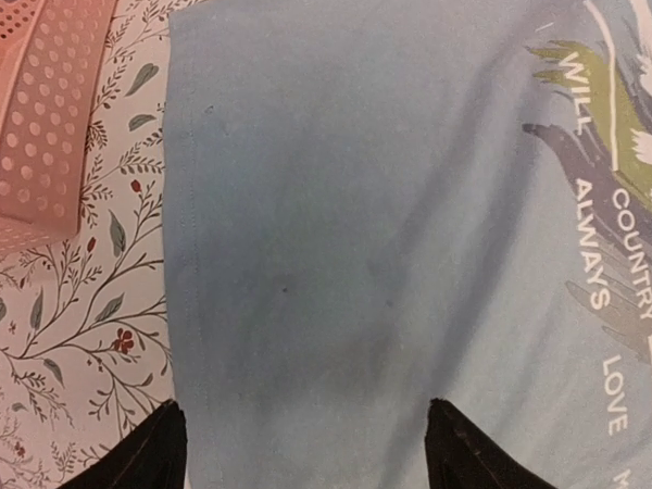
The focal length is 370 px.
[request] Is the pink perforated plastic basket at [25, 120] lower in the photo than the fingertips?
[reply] No
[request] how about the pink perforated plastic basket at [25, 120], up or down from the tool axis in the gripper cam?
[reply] Up
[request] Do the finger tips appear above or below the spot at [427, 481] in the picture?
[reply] Above
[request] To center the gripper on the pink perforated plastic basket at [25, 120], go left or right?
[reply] Left
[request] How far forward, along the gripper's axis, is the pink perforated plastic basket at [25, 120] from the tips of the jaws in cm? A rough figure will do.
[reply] 12 cm
